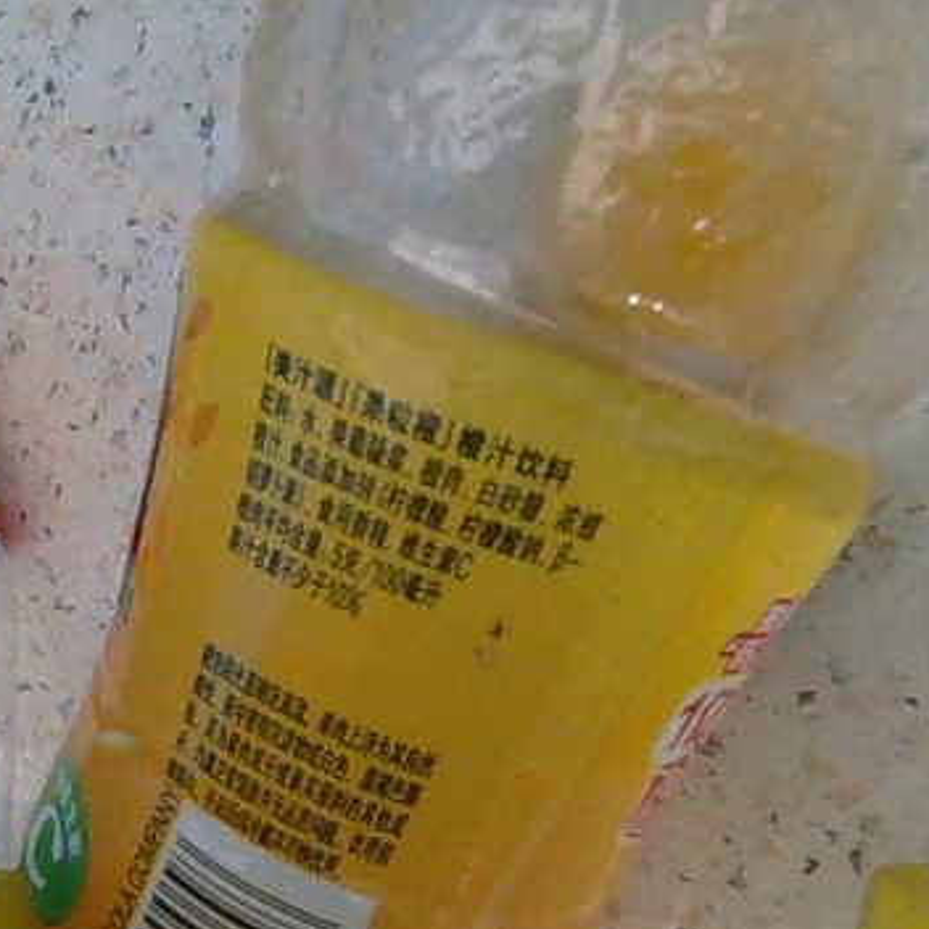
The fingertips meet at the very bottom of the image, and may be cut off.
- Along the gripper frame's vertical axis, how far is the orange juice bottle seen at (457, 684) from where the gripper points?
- Up 3.2 cm
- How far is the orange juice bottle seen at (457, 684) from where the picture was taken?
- 7.0 cm
